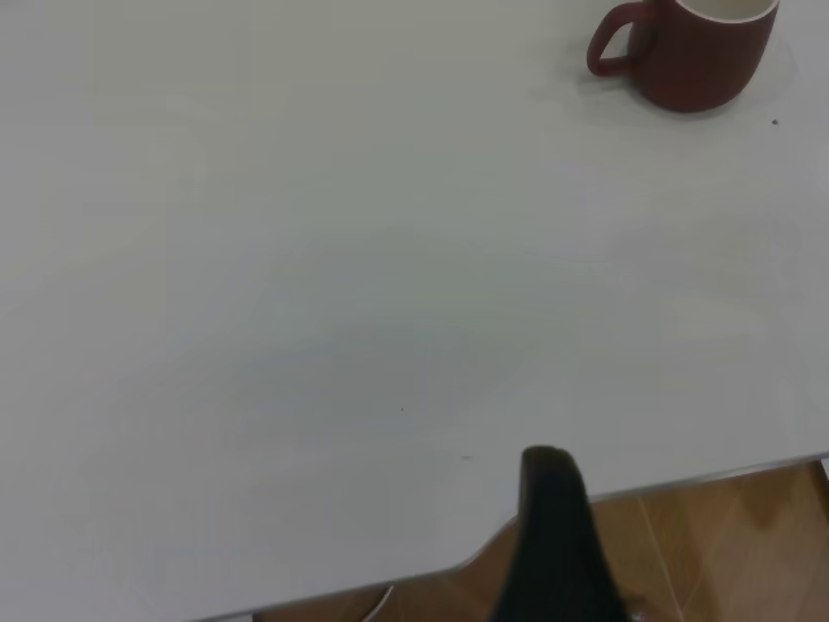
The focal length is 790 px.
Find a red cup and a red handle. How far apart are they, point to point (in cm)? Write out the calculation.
Red cup: pixel (694, 51), depth ≈ 54.1 cm
Red handle: pixel (602, 38), depth ≈ 56.8 cm
Gap across the image ≈ 5.9 cm
Depth gap = 56.8 - 54.1 = 2.7 cm
Straight-line distance = √(gap across the image² + depth gap²) = √(5.9² + 2.7²) = 6.5 cm
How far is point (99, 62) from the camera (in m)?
0.61
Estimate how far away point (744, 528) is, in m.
1.41
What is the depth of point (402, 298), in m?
0.53
